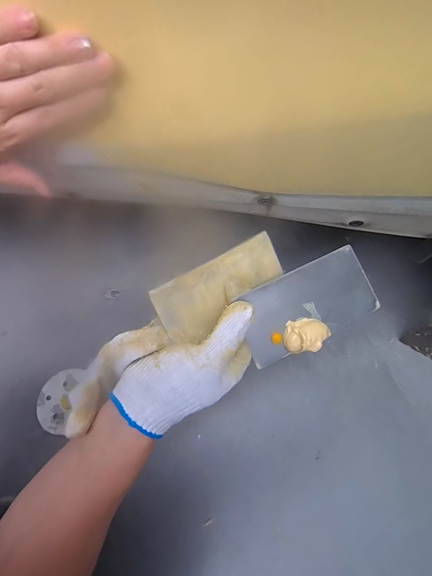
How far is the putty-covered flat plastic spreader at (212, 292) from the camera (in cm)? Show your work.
Endpoints: (161, 324), (279, 261)
Actual size ≈ 12.6 cm
Size in pixels = √((279 − 161)² + (324 − 261)²) = 134 px
Focal length ≈ 310 px
Depth = focal length × actual size / size in pixels = 310 × 12.6 / 134 = 29.1 cm
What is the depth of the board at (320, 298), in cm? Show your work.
Endpoints: (245, 337), (369, 279)
Actual size ≈ 13.0 cm
Size in pixels = √((369 − 245)² + (337 − 279)²) = 137 px
Depth = focal length × actual size / size in pixels = 310 × 13.0 / 137 = 29.4 cm
